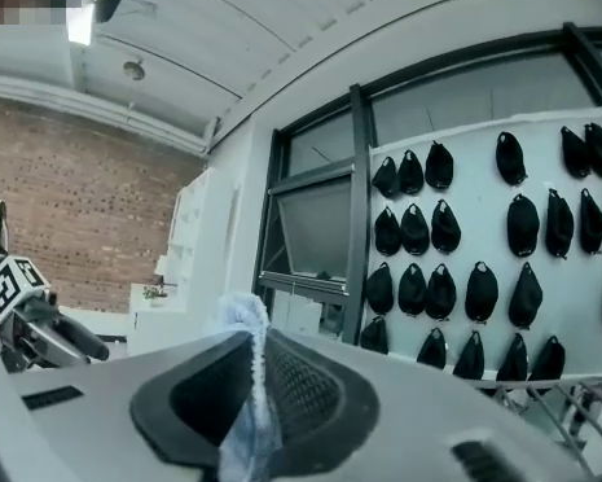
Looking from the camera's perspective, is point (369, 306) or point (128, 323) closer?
point (369, 306)

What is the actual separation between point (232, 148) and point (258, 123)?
1.371 feet

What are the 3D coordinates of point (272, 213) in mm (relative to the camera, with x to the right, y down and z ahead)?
(-255, -254, 1763)

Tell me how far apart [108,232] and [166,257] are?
0.893 m

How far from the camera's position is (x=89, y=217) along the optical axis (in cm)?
133.7

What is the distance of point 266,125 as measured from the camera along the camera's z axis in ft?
5.913

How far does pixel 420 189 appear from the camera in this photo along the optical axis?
104.0cm

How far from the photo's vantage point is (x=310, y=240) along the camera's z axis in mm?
1667

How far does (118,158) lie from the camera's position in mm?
1531

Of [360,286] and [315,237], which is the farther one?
[315,237]

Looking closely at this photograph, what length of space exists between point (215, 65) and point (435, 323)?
2.472 metres

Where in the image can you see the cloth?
[246, 415]

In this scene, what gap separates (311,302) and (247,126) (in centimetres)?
179.3

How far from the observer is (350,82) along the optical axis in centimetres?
126.7

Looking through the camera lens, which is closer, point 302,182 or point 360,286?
point 360,286

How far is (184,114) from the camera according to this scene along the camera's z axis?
1.885 m

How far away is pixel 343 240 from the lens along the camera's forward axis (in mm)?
1451

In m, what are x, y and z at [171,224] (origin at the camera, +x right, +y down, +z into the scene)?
(-1.523, -0.189, 2.002)
